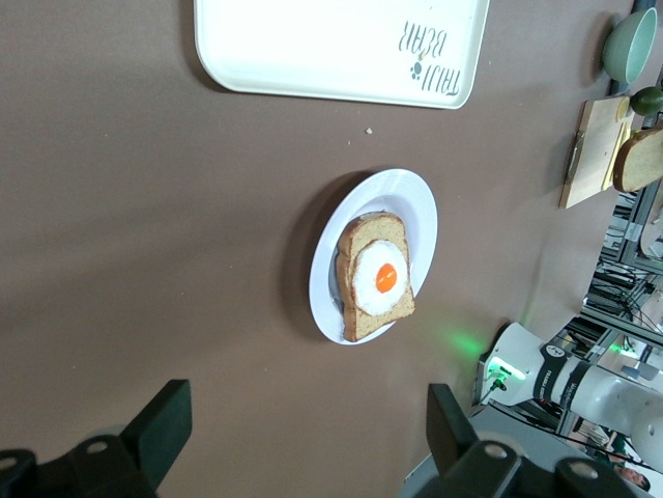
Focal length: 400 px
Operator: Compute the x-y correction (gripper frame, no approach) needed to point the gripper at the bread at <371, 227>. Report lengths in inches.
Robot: right: 2.1 inches and up: 2.6 inches
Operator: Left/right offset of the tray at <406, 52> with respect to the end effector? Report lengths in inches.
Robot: right: 3.5 inches
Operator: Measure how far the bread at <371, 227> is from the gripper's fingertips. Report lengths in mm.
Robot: 320 millimeters
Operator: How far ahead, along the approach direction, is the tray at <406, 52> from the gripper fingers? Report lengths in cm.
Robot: 29.9 centimeters
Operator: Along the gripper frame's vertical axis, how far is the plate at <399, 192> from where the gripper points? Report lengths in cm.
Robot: up: 10.6 centimeters
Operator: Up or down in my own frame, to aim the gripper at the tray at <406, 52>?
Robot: up
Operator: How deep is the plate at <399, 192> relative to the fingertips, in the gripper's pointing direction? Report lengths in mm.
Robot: 313 millimeters
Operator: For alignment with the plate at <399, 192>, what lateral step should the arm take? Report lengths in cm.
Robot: right: 8.5 centimeters
